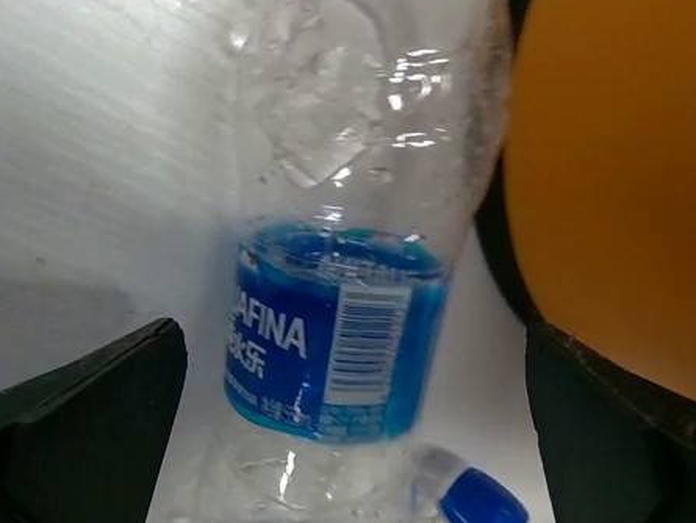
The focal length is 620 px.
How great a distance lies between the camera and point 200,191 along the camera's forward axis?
0.18m

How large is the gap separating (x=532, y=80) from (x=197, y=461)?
0.16 m

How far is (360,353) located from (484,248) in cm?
9.4

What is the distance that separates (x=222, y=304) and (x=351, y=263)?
6.0 cm

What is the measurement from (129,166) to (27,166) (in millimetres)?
24

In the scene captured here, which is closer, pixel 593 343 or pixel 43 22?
pixel 43 22

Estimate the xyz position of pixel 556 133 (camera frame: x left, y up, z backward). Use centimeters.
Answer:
(-5.9, 3.6, -17.3)

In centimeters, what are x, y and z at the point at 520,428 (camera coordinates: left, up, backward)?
(-7.5, -7.3, -26.4)

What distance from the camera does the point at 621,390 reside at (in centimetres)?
9.6

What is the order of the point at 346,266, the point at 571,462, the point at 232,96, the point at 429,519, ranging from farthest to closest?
1. the point at 429,519
2. the point at 232,96
3. the point at 346,266
4. the point at 571,462

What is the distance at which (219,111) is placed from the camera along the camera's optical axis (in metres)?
0.17

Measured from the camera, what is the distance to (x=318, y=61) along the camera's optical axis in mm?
176

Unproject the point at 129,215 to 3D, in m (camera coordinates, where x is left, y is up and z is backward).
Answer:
(0.060, 0.013, -0.171)

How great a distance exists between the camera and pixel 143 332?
0.13 m

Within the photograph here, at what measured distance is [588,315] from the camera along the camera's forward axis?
184 mm

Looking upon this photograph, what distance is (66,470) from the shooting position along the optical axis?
9.6 centimetres

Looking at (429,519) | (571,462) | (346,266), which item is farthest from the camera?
(429,519)

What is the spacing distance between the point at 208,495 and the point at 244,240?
8.9 centimetres

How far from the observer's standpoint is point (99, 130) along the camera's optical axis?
6.35 inches

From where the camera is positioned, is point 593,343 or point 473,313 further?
point 473,313

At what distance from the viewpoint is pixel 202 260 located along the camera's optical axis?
0.18 meters

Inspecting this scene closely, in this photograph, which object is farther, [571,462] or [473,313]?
[473,313]

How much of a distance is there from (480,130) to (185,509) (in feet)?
0.52
